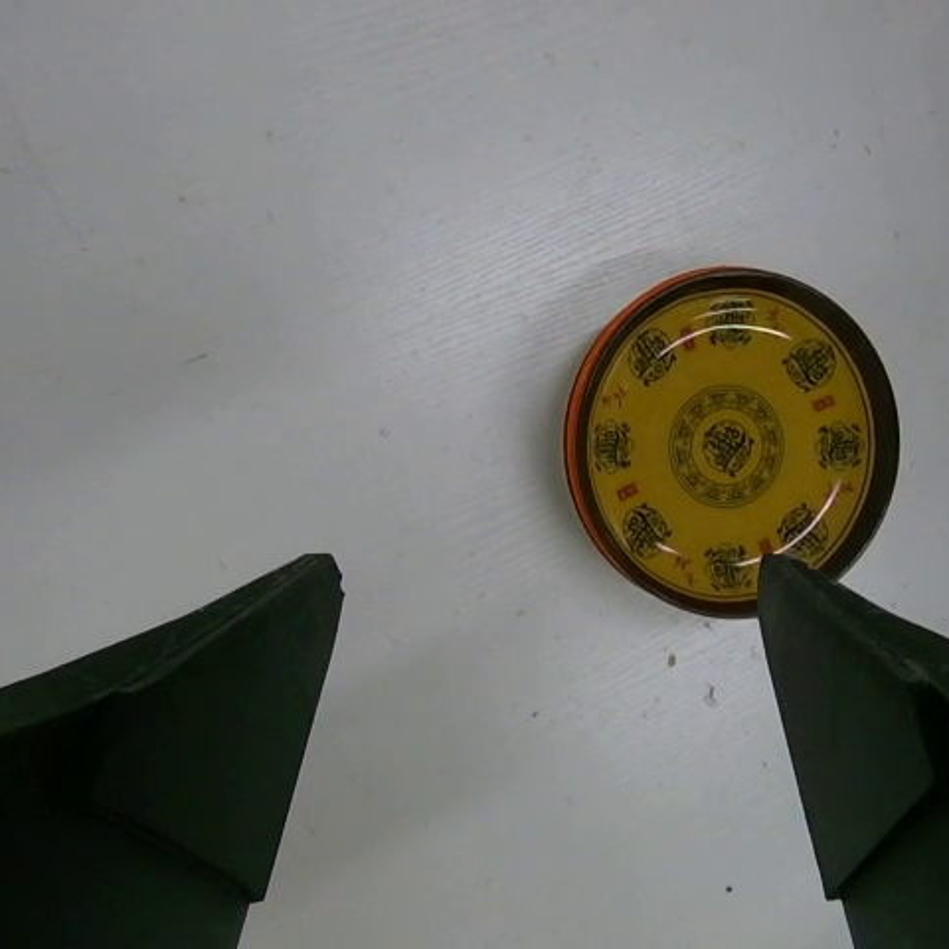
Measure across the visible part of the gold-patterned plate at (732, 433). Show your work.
True size ≈ 15.2 cm
Opposite edges: (577, 509), (882, 367)
Size in pixels = √((882 − 577)² + (509 − 367)²) = 336 px
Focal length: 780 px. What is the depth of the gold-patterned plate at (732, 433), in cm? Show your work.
Depth = focal length × true size ÷ size in pixels = 780 × 15.2 ÷ 336 = 35.3 cm
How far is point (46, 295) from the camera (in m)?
0.303
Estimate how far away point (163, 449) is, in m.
0.316
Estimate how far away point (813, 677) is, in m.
0.115
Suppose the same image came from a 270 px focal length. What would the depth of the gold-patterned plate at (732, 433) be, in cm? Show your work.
Depth = focal length × true size ÷ size in pixels = 270 × 15.2 ÷ 336 = 12.2 cm
